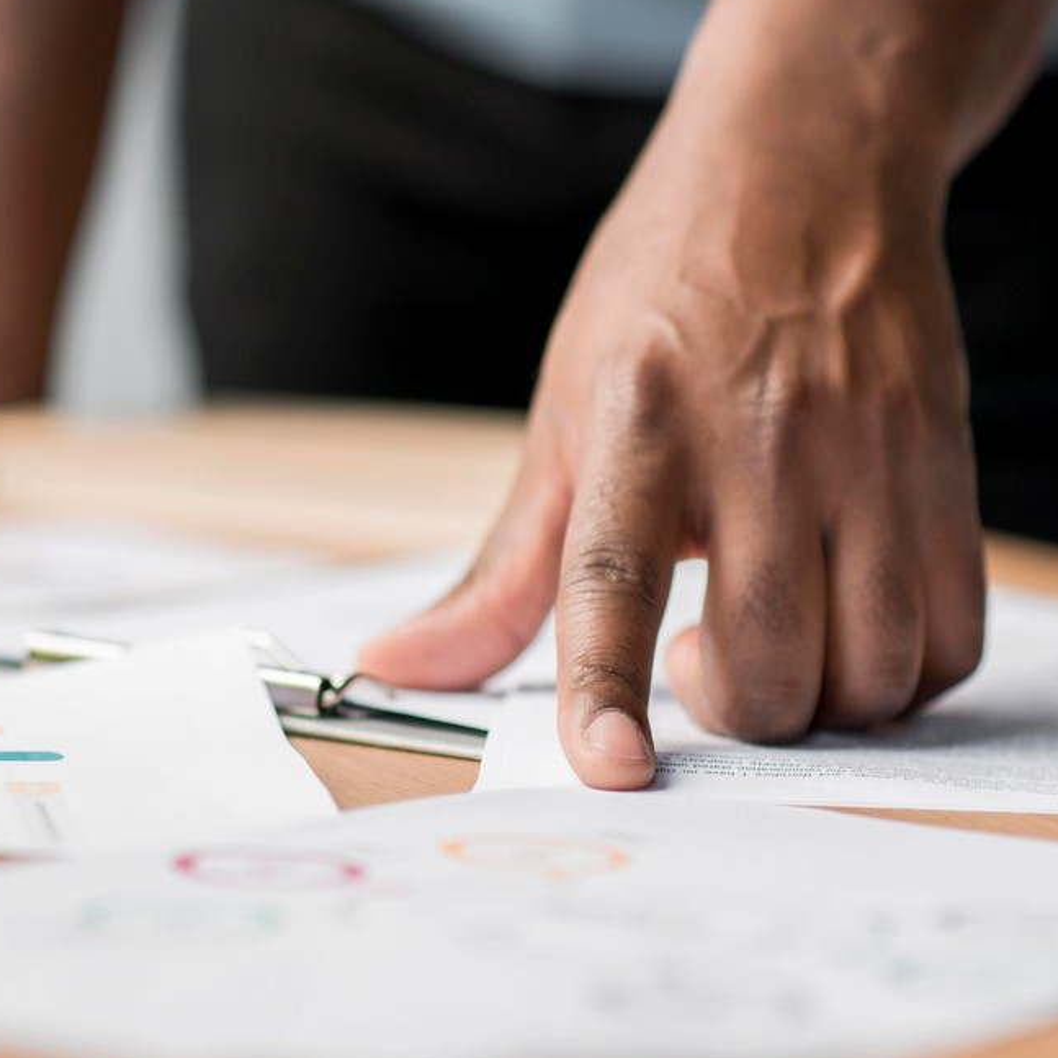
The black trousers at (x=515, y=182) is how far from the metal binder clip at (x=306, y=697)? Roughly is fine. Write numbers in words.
Sixty-three centimetres
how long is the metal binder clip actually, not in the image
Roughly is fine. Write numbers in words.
Ten centimetres
